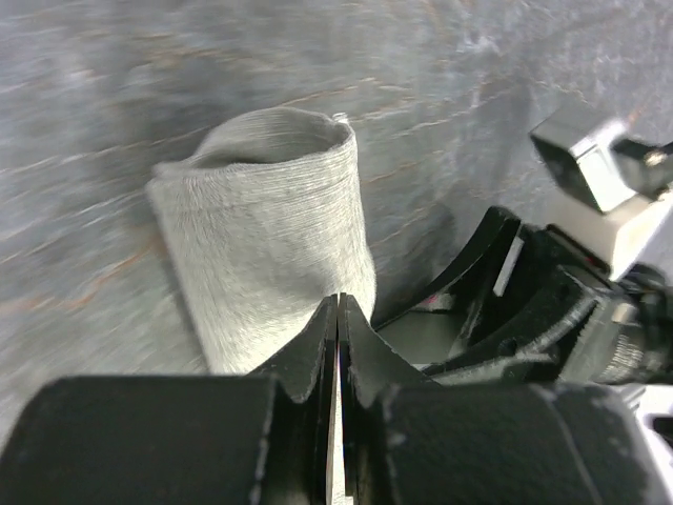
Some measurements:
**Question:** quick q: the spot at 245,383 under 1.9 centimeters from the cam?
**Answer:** No.

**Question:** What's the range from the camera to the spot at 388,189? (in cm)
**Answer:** 22 centimeters.

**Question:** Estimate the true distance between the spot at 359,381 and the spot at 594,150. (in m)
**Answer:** 0.15 meters.

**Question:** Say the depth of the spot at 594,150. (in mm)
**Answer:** 167 millimeters.

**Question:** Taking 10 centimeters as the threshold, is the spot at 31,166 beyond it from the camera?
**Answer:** Yes.

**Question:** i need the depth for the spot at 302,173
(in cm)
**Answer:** 13 centimeters.

